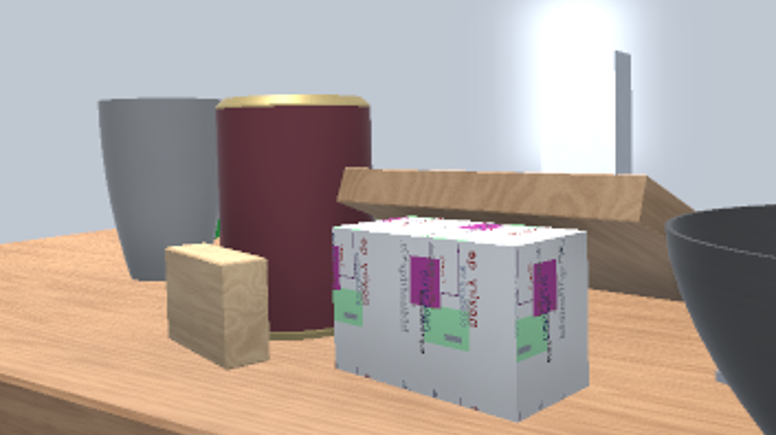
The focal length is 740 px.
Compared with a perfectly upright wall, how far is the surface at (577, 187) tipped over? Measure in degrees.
Roughly 21 deg
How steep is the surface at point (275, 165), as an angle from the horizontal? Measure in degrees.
Roughly 90 deg
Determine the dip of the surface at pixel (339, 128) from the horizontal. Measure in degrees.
Roughly 90 deg
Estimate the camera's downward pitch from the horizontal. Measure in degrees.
Roughly 6 deg
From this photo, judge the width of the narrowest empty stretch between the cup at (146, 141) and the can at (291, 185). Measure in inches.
Roughly 3.9 inches
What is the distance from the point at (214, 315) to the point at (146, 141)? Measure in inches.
Roughly 7.9 inches
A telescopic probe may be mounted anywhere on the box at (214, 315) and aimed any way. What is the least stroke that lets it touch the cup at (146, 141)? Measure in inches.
Roughly 5.2 inches
